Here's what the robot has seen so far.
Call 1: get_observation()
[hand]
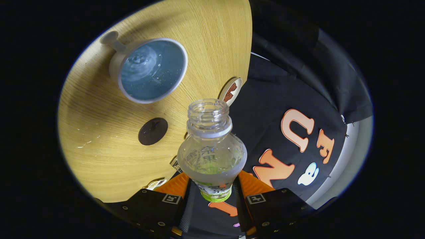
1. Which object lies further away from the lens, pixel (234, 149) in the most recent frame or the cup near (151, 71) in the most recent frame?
the cup near (151, 71) in the most recent frame
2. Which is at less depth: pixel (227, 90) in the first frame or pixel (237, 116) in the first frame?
pixel (227, 90) in the first frame
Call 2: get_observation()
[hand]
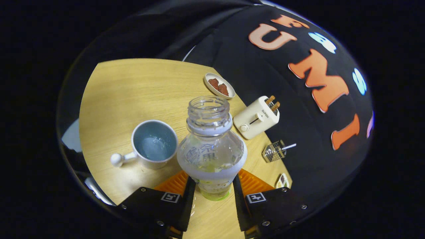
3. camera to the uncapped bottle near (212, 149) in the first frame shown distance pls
about 0.081 meters
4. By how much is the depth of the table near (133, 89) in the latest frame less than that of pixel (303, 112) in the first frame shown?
0.422 meters
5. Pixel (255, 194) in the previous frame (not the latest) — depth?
about 0.067 meters
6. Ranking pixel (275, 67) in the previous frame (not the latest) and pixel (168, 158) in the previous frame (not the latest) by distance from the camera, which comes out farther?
pixel (275, 67) in the previous frame (not the latest)
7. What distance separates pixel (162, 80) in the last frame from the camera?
about 0.312 meters
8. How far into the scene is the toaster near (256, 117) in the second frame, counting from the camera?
about 0.345 meters
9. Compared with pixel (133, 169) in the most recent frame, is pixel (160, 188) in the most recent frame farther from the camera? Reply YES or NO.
NO
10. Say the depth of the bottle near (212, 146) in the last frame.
about 0.080 meters
